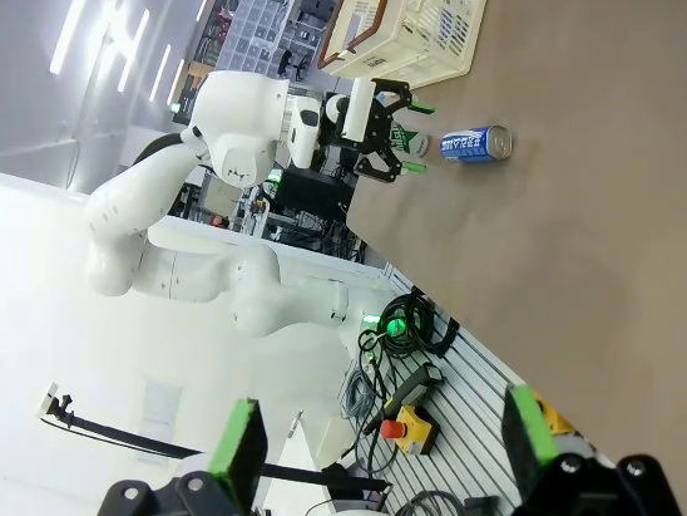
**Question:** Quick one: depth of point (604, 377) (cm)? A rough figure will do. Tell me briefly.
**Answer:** Estimated at 42 cm.

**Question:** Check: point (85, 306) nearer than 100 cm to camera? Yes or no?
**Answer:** No

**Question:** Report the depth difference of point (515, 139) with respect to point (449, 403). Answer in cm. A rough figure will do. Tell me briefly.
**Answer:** Close to -13 cm.

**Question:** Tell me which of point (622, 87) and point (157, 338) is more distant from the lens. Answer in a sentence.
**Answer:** It would be point (157, 338).

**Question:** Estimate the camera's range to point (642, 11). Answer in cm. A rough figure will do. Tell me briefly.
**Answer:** Close to 43 cm.

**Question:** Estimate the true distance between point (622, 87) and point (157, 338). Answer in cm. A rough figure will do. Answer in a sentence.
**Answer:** My estimate is 133 cm.

